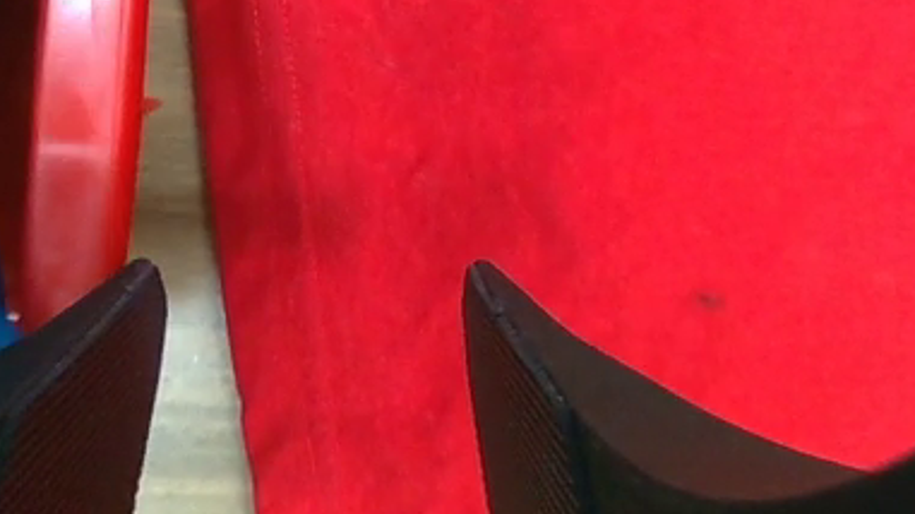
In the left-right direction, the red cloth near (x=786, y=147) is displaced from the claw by 0.108 m right.
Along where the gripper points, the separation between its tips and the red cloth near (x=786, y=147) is 0.060 m.
